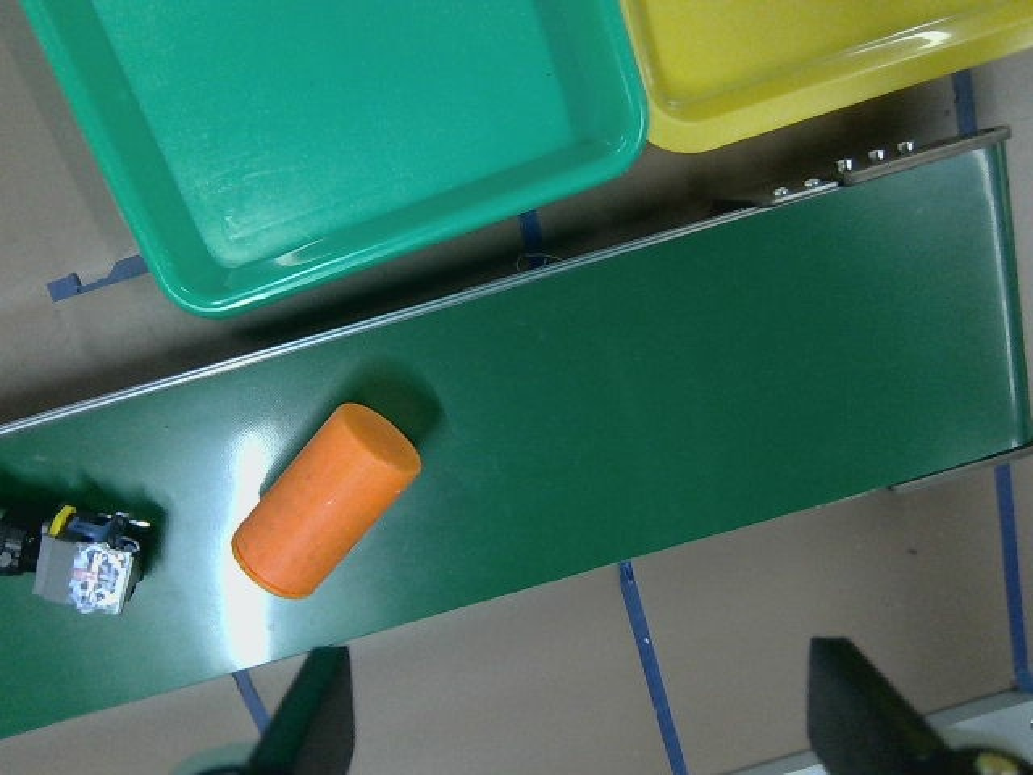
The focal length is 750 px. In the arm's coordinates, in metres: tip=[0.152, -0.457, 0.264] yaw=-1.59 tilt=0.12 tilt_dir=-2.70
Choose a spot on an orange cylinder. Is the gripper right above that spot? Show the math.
Orange cylinder: at (357, 464)
Going straight down, the gripper lands at: (523, 421)
Error right in the image ~ -0.073 m
Error up in the image ~ -0.008 m
Image right, in the arm's axes = (cos(yaw), sin(yaw)) = (cos(-1.59), sin(-1.59)) = (-0.019, -1.000)
Image up, in the arm's axes = (-sin(yaw), cos(yaw)) = (1.000, -0.019)
Move = error right * image right + error up * image up = -0.073 * (-0.019, -1.000) + (-0.008) * (1.000, -0.019) = (-0.007, 0.073) m
New position = tip + move = (0.152, -0.457) + (-0.007, 0.073) = (0.145, -0.384) m
Length of the move = sqrt((-0.007)**2 + 0.073**2) = 0.073 m
Lined up (within 0.02 m)? 0.073 >= 0.02, so no
